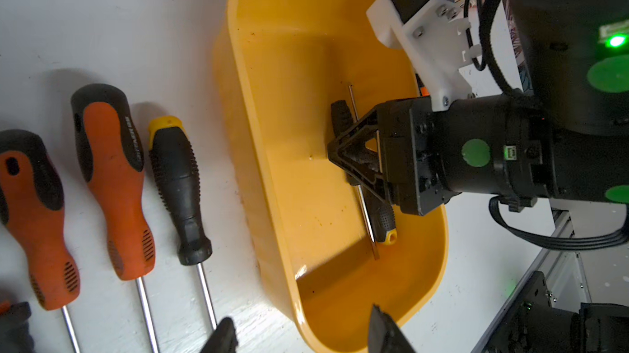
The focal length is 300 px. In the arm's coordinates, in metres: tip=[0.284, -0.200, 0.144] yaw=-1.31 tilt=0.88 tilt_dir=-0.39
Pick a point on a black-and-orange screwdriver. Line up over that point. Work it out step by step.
Black-and-orange screwdriver: at (108, 141)
Where the gripper would land: (186, 271)
Offset right in the image: about -0.052 m
Offset up in the image: about 0.069 m
Image right, in the arm's axes = (cos(yaw), sin(yaw)) = (cos(-1.31), sin(-1.31)) = (0.258, -0.966)
Image up, in the arm's axes = (-sin(yaw), cos(yaw)) = (0.966, 0.258)
Move = offset right * image right + offset up * image up = -0.052 * (0.258, -0.966) + 0.069 * (0.966, 0.258) = (0.053, 0.068) m
Target = tip + move = (0.284, -0.200) + (0.053, 0.068) = (0.337, -0.132) m
Length of the move = sqrt(0.053^2 + 0.068^2) = 0.086 m
Lined up to begin with (within 0.02 m)? 0.086 >= 0.02, so no
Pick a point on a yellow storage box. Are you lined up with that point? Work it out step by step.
Yellow storage box: at (298, 45)
Where the gripper would land: (186, 271)
Offset right in the image: about 0.081 m
Offset up in the image: about 0.172 m
Image right, in the arm's axes = (cos(yaw), sin(yaw)) = (cos(-1.31), sin(-1.31)) = (0.258, -0.966)
Image up, in the arm's axes = (-sin(yaw), cos(yaw)) = (0.966, 0.258)
Move = offset right * image right + offset up * image up = 0.081 * (0.258, -0.966) + 0.172 * (0.966, 0.258) = (0.187, -0.034) m
Target = tip + move = (0.284, -0.200) + (0.187, -0.034) = (0.471, -0.234) m
Length of the move = sqrt(0.187^2 + (-0.034)^2) = 0.190 m
Lined up (within 0.02 m)? 0.190 >= 0.02, so no
